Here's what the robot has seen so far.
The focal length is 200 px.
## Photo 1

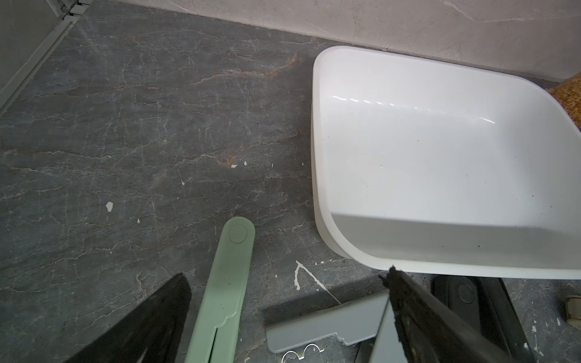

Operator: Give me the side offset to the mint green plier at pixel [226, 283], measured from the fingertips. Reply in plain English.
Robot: Roughly 5 cm left for the mint green plier at pixel [226, 283].
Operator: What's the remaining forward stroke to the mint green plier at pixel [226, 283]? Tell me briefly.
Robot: Around 5 cm to go.
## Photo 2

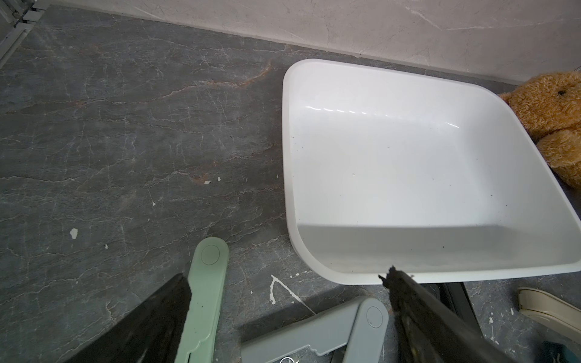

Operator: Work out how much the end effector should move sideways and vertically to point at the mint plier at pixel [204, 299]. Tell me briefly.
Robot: About 7 cm left and 8 cm down.
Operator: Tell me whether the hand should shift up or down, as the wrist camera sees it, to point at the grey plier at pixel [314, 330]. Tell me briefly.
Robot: Down in the wrist-cam view.
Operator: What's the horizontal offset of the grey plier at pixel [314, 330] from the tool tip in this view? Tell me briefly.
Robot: 2 cm right or so.
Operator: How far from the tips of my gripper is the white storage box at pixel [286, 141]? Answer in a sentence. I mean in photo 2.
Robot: Distance is 13 cm.
